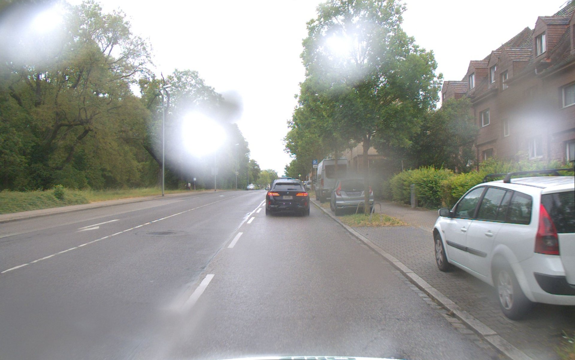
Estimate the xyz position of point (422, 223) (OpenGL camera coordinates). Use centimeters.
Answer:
(410, -138, -1519)

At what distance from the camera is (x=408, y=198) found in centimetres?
2426

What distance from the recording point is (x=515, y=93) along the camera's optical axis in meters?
28.7

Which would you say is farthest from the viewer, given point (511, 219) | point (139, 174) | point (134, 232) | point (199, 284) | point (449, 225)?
point (139, 174)

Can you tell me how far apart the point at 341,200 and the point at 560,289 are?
15529mm

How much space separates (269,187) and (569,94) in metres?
15.6

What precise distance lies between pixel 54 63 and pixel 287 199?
102ft

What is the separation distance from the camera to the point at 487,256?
6.10 meters

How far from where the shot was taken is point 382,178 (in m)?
28.6

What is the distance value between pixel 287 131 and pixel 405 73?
4196 centimetres

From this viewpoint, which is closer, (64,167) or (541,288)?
(541,288)

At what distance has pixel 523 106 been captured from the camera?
27797mm

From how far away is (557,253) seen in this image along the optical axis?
4.69 metres

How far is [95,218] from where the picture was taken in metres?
19.8

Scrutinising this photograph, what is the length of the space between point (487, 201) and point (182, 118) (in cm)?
5931

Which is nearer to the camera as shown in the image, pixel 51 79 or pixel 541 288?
pixel 541 288

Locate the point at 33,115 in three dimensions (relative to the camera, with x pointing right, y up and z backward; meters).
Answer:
(-21.94, 4.95, -41.07)

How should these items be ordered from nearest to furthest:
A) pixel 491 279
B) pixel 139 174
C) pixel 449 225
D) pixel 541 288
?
pixel 541 288 → pixel 491 279 → pixel 449 225 → pixel 139 174

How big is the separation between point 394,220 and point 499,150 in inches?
710

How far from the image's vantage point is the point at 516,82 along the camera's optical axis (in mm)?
28411

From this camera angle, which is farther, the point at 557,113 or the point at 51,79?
the point at 51,79

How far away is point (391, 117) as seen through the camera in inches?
658

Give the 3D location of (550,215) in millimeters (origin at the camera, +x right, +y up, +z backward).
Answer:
(2564, -364, -4806)
